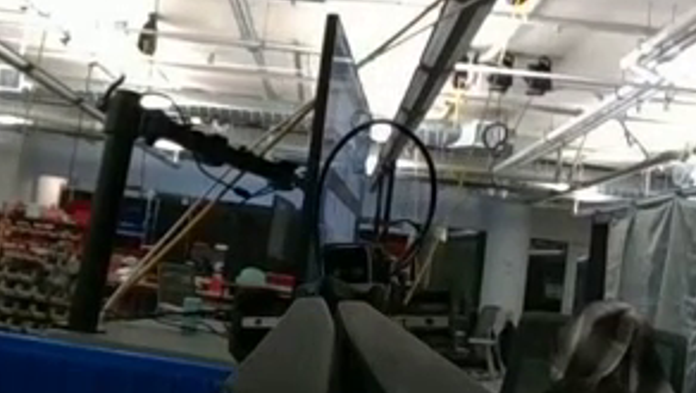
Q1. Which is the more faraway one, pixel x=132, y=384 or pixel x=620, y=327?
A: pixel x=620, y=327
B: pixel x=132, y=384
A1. A

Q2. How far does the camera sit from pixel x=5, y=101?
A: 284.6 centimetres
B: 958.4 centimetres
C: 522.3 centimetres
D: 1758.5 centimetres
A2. C

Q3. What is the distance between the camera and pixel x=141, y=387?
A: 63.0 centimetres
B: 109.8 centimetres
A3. A

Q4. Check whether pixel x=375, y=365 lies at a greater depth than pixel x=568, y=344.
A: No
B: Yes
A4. A

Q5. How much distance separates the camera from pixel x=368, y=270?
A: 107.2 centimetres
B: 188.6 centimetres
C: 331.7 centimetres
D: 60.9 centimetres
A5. D

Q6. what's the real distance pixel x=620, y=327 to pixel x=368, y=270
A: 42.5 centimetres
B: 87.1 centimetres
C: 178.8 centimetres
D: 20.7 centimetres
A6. C

